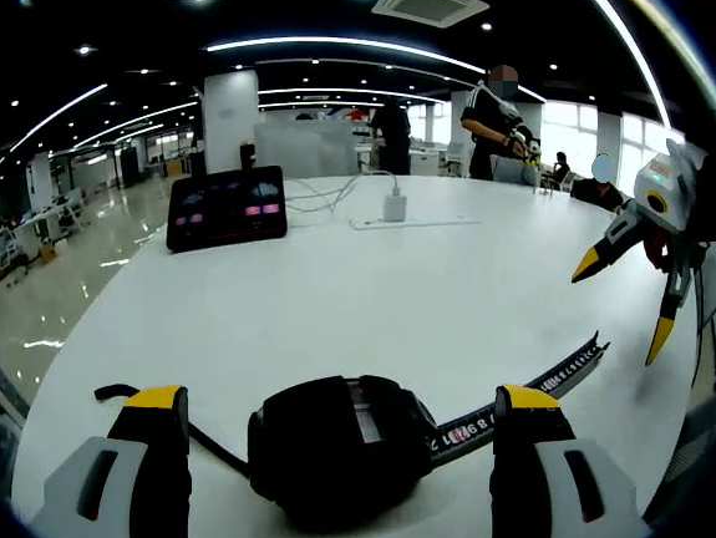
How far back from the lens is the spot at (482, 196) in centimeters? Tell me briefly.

I'd say 85.8 centimetres.

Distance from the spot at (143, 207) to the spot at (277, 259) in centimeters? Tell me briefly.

It's about 463.7 centimetres.

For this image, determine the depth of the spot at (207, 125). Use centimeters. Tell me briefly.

Roughly 366.5 centimetres from the viewpoint.

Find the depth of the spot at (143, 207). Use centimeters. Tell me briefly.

It's 327.2 centimetres away.

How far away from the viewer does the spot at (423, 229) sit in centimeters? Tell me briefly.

The depth is 51.1 centimetres.

